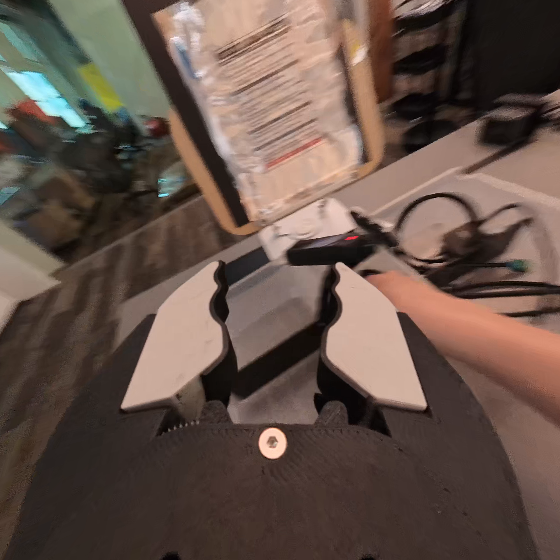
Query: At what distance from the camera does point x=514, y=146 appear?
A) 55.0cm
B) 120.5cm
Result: A) 55.0cm
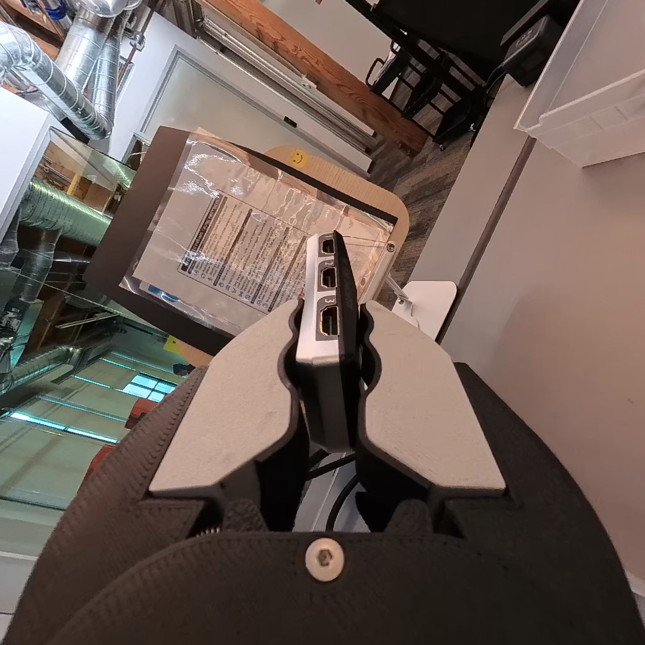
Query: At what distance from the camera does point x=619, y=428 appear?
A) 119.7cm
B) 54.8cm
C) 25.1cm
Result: C) 25.1cm
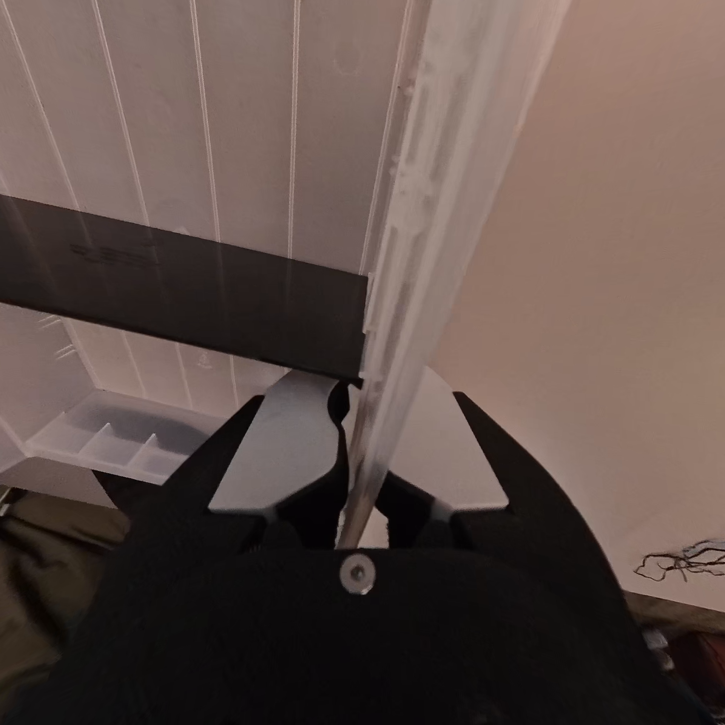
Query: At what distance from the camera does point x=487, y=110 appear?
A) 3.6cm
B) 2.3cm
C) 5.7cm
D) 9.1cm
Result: A) 3.6cm
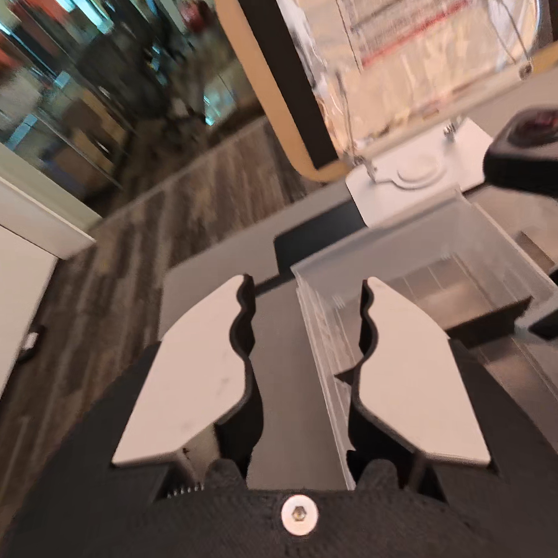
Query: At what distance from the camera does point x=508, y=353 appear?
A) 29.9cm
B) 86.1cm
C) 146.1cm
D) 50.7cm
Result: A) 29.9cm
